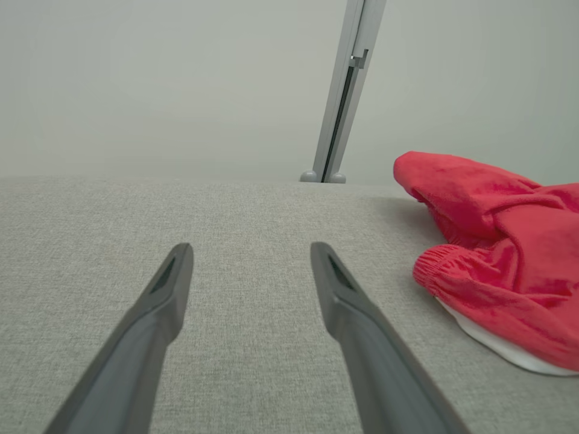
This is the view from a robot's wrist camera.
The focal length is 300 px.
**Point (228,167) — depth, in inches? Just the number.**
27.7

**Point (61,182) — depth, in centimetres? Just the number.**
33.1

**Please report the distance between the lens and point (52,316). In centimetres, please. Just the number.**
16.7

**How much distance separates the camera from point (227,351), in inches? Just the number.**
6.6

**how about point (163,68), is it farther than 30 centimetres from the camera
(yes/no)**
yes

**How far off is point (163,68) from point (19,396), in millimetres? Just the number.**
592

